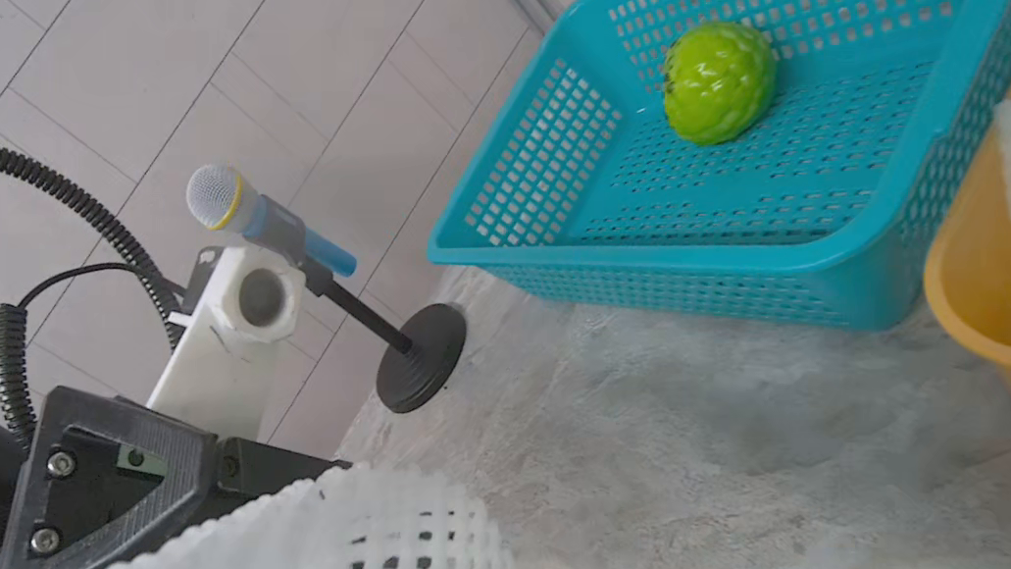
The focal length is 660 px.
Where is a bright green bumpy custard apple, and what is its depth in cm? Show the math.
Location: (718, 69)
Opposite edges: (665, 83), (775, 83)
Apparent size = 775 - 665 = 110 px
Real size ≈ 7.3 cm
Distance = focal length × real size / apparent size = 660 × 7.3 / 110 = 43.8 cm
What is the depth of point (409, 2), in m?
0.745
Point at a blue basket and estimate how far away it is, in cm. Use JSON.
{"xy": [783, 224], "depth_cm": 42.3}
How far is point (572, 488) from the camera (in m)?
0.445
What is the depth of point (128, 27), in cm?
63.8
